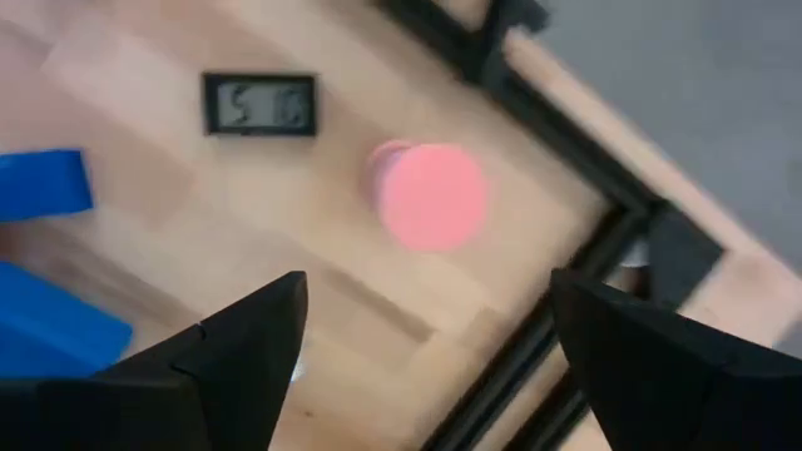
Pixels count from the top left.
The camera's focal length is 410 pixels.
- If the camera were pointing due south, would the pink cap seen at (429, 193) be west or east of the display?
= west
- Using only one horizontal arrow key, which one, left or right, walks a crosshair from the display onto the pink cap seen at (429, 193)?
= right
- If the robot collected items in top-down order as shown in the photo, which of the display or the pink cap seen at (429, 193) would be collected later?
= the pink cap
